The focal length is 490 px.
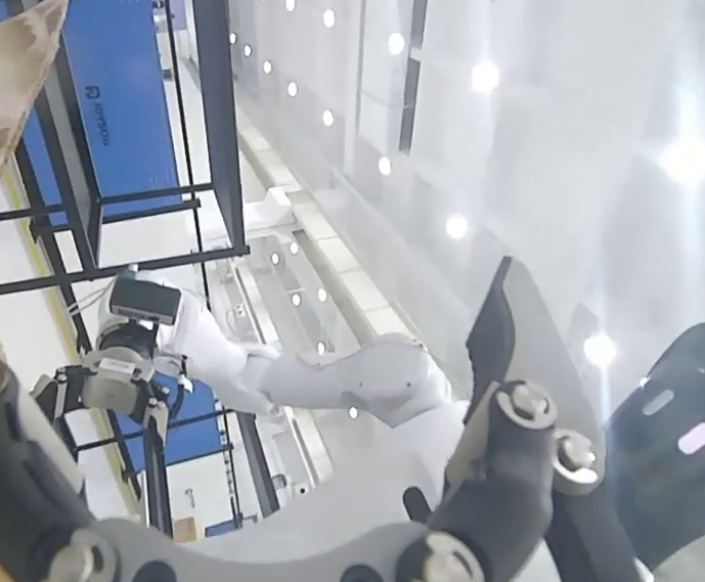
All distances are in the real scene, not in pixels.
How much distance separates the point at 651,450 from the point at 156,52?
9.588 ft

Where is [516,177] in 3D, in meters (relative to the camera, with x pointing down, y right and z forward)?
(-1.191, 1.697, 5.375)

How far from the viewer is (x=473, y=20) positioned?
5.107m

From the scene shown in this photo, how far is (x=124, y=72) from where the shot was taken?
8.421ft

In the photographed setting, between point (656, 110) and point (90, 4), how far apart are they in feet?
14.636

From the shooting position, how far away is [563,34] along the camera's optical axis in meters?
4.603

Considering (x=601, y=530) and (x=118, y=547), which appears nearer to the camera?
(x=118, y=547)

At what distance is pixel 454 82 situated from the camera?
5.467 m

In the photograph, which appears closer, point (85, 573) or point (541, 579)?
point (85, 573)

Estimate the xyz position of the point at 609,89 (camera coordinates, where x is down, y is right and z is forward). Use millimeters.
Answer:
(-1779, 2263, 4544)

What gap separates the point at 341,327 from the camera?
6549 millimetres

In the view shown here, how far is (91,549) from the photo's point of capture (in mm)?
56

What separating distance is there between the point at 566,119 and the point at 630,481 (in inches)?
194.96

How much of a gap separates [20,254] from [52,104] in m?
2.350

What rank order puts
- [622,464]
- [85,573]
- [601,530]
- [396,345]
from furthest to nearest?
[396,345] → [622,464] → [601,530] → [85,573]

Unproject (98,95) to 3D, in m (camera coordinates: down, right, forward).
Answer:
(-1.143, -1.473, 2.573)

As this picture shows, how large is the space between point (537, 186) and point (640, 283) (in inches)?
50.14

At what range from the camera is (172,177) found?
3054 mm

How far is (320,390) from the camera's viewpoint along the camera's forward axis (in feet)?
2.460

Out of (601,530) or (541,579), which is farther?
(541,579)

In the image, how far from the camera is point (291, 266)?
6751mm

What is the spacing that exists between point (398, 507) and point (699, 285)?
16.090 ft

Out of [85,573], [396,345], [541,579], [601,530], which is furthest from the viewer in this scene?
[396,345]
